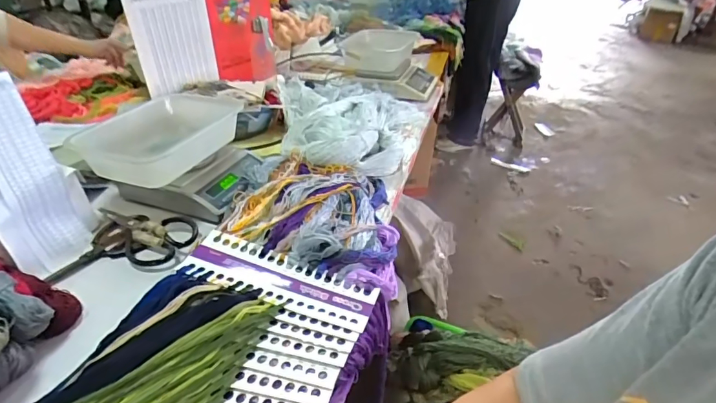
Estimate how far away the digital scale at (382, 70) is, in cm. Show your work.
Edge pixels: (339, 43), (436, 83)
True span ≈ 34.2 cm
Apparent span = sqrt((436 - 339)^2 + (83 - 43)^2) = 105 px
Focal length ≈ 440 px
Distance from the camera = focal length * true span / apparent span = 440 * 34.2 / 105 = 143.3 cm
